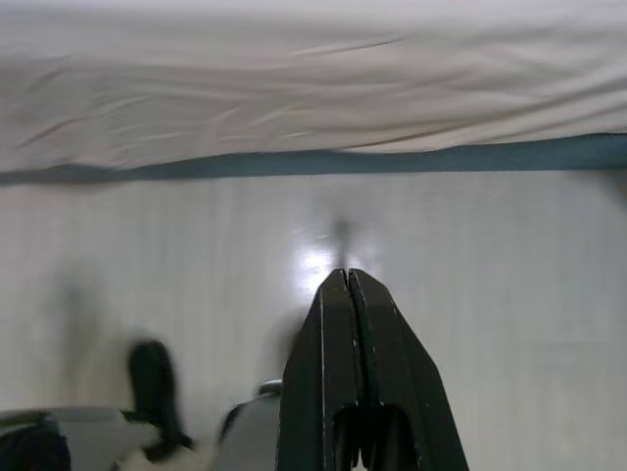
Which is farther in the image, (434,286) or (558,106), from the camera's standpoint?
(434,286)

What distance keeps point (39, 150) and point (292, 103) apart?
0.325 metres

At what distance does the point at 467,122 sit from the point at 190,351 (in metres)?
0.531

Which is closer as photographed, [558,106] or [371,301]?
[371,301]

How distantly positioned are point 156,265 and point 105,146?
10.01 inches

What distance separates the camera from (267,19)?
30.0cm

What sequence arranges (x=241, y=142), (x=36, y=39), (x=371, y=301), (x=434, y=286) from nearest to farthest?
(x=371, y=301) < (x=36, y=39) < (x=241, y=142) < (x=434, y=286)

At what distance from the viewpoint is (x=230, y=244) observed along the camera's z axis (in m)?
0.657

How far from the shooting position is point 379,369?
7.1cm

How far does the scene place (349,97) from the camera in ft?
1.246

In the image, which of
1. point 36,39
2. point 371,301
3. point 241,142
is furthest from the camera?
point 241,142

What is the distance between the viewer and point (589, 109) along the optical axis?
15.21 inches

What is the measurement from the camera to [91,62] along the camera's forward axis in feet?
1.113

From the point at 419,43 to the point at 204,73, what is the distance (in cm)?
18.5

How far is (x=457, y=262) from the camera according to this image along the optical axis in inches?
24.72

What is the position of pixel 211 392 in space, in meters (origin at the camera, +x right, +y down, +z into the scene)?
(-0.168, 0.261, 0.640)

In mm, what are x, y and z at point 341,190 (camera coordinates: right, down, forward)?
(43, -65, 651)

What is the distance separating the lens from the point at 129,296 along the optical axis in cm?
66.6

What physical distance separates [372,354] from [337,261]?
569mm

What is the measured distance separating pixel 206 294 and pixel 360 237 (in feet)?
0.880

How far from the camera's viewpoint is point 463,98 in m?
0.380

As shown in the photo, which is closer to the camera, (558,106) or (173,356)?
(558,106)

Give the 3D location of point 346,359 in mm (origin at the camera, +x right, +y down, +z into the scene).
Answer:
(6, 24, 73)
